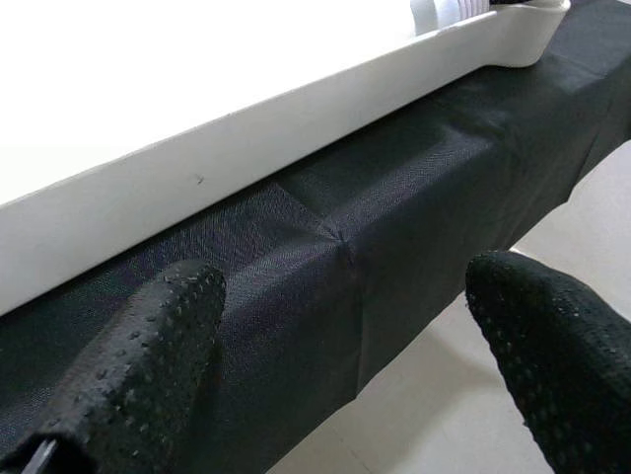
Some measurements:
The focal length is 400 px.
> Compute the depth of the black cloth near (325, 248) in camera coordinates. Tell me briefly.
Somewhere near 14.3 cm.
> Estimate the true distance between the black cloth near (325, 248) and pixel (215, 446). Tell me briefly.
~7.1 cm
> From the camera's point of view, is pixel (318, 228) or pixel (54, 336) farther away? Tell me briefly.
Looks like pixel (318, 228).
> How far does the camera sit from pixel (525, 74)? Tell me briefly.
24.3 cm.
